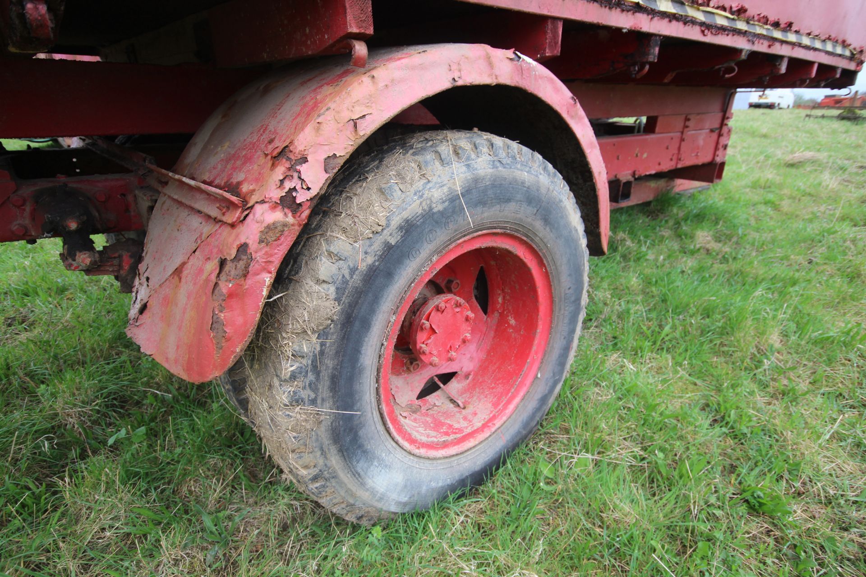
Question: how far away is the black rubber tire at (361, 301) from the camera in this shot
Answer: 1.26 metres

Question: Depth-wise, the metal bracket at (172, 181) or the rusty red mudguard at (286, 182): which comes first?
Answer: the rusty red mudguard

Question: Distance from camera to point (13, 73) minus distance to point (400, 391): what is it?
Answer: -0.43 metres

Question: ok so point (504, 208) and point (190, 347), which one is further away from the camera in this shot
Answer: point (504, 208)

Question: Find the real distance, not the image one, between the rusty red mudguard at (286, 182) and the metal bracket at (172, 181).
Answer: 0.48 metres

